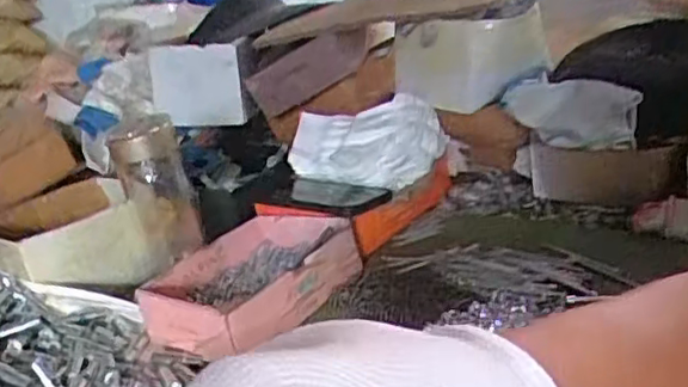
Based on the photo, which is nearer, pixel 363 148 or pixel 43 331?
pixel 43 331

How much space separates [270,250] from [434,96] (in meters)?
0.24

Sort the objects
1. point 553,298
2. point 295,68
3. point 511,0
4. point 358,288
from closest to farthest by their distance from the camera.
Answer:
point 553,298
point 358,288
point 511,0
point 295,68

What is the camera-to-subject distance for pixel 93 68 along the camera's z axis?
1014 millimetres

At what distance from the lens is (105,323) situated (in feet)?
2.31

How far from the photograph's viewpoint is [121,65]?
995 mm

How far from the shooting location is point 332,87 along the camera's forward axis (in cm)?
85.5

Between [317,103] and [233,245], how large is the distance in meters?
0.21

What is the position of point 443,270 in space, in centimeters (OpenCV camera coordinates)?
(9.2, 7.1, 67.0)

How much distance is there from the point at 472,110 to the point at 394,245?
18.1 centimetres

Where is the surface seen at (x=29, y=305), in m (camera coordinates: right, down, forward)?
(-0.309, 0.110, 0.712)

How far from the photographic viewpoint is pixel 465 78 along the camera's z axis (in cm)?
76.9

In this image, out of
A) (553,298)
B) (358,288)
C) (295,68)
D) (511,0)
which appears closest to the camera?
(553,298)

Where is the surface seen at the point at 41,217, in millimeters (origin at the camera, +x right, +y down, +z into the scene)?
(-353, 29, 847)

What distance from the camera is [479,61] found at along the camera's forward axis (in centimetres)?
75.6

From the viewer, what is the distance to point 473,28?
737 millimetres

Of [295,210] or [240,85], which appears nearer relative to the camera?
[295,210]

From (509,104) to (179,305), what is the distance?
1.260ft

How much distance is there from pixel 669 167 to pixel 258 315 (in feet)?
1.40

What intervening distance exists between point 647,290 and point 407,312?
31.2 centimetres

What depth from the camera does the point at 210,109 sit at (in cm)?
89.6

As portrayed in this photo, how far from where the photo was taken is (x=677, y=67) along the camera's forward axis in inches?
26.90

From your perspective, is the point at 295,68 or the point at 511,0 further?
the point at 295,68
